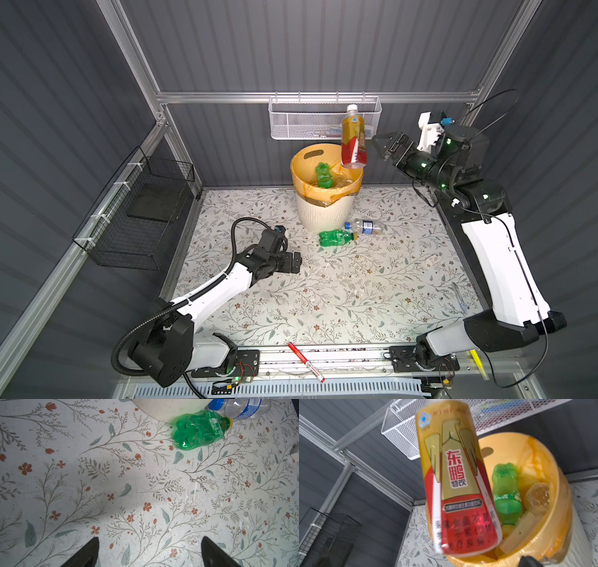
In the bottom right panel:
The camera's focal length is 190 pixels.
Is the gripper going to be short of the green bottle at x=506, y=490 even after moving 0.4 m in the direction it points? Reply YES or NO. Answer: NO
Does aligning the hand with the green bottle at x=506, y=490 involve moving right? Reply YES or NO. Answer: YES
